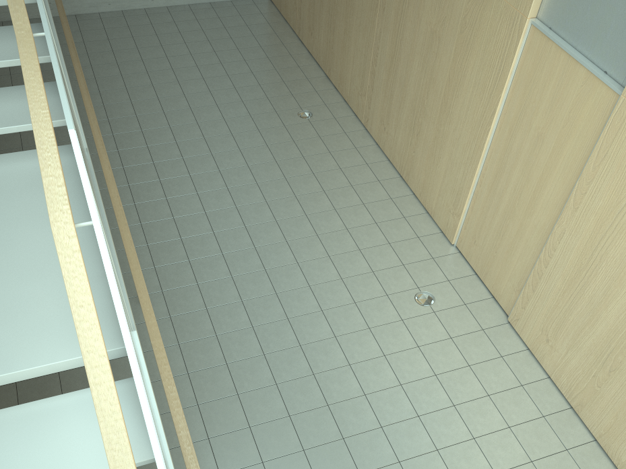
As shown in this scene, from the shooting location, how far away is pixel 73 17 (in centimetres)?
915

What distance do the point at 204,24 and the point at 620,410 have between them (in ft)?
25.1

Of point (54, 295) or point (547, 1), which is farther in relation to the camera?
point (547, 1)

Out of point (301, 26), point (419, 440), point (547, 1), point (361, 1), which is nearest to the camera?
point (419, 440)

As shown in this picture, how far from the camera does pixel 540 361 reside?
4797mm

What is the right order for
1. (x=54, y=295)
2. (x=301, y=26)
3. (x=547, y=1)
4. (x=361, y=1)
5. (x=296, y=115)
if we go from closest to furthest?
(x=54, y=295) < (x=547, y=1) < (x=361, y=1) < (x=296, y=115) < (x=301, y=26)

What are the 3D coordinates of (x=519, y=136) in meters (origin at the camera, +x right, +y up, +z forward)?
(1.61, 0.72, 4.87)

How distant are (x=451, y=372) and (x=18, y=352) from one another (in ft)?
10.9

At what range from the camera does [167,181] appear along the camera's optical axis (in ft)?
21.1

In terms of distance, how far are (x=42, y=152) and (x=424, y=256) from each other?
3992 millimetres

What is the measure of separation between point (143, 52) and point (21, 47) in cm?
566

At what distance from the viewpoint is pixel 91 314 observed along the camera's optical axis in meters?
1.98

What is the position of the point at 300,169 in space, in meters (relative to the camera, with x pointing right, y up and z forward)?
(-0.14, 0.67, 6.74)

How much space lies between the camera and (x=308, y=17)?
8656 millimetres

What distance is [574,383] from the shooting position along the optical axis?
4.42m

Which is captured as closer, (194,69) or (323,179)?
(323,179)

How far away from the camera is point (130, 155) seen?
6741 millimetres

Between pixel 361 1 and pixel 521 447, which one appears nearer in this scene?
pixel 521 447

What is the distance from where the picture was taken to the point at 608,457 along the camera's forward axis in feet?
13.5

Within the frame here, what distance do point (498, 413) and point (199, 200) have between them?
365 centimetres

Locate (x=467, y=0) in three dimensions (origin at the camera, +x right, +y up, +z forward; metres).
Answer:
(1.23, 1.79, 5.29)

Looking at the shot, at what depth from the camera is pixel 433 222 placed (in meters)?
6.19

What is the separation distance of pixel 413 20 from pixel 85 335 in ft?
16.6
